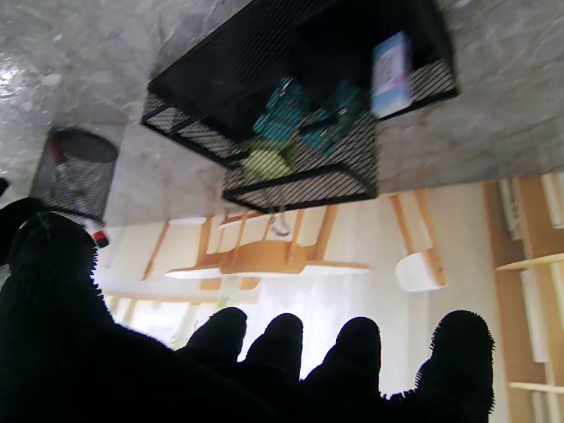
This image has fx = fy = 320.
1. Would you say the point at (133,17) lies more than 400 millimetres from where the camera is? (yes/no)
No
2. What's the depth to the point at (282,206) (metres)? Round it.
Somewhere near 0.26 metres.
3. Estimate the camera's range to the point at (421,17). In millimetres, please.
Looks like 191 millimetres.
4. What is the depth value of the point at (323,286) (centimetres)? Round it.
Estimated at 44 centimetres.
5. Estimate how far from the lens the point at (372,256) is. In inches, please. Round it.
About 17 inches.
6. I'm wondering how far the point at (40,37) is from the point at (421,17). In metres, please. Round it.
Estimated: 0.26 metres.
